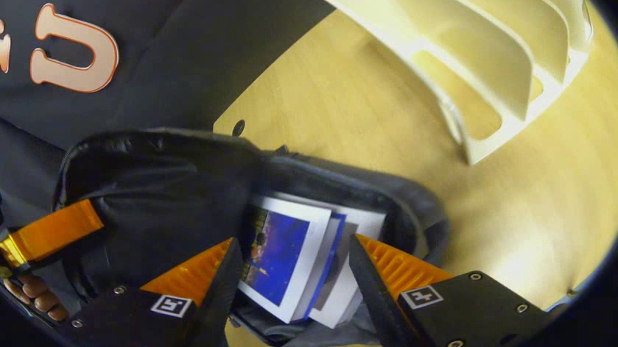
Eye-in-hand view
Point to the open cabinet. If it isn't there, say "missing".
missing
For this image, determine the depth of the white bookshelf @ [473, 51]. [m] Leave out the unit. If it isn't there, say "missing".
0.203
